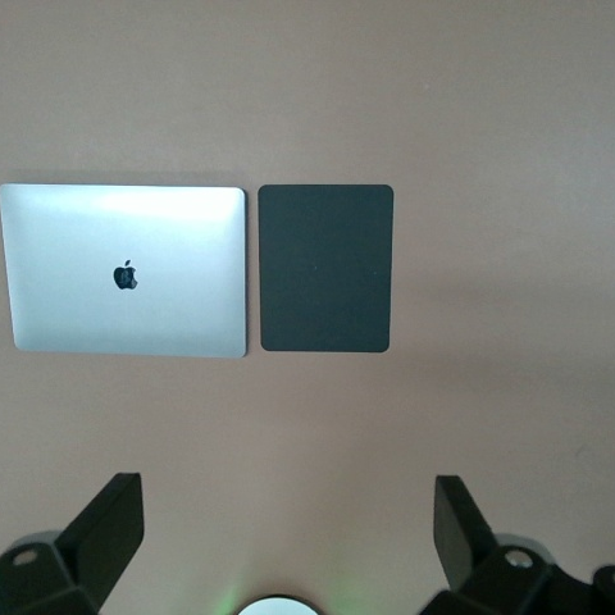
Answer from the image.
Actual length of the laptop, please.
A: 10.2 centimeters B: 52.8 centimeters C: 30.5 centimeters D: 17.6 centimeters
C: 30.5 centimeters

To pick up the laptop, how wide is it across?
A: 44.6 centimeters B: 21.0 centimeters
B: 21.0 centimeters

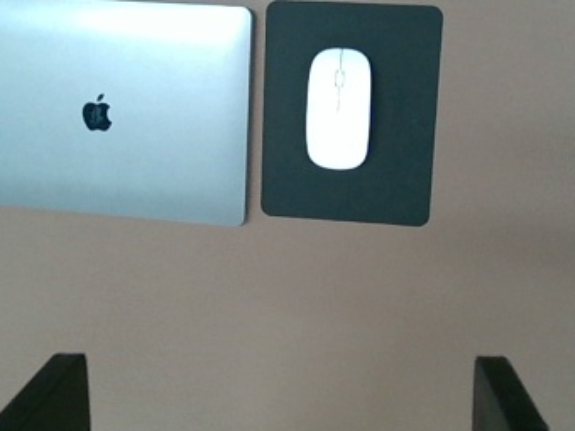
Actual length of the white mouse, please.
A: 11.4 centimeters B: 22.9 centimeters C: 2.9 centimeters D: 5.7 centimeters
A: 11.4 centimeters

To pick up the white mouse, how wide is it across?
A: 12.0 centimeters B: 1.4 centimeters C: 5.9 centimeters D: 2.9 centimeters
C: 5.9 centimeters

